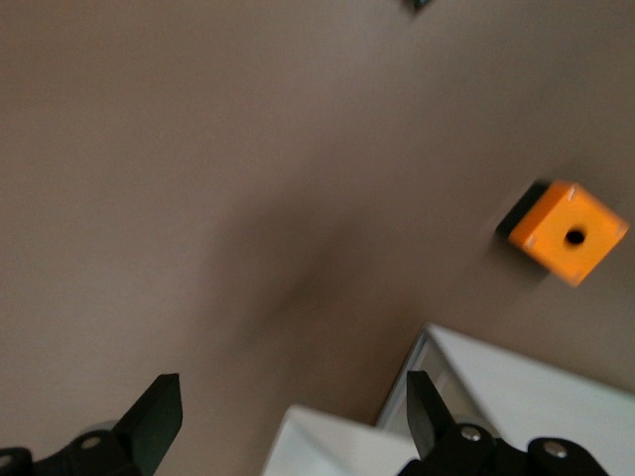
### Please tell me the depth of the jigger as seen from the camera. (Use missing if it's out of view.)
missing

